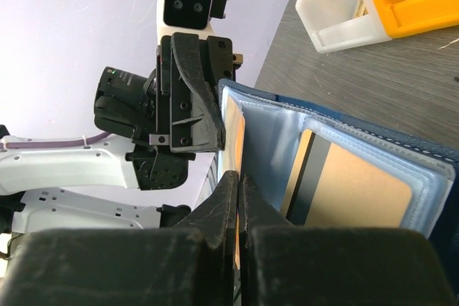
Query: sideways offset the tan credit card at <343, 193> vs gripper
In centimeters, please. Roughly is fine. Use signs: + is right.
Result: 4
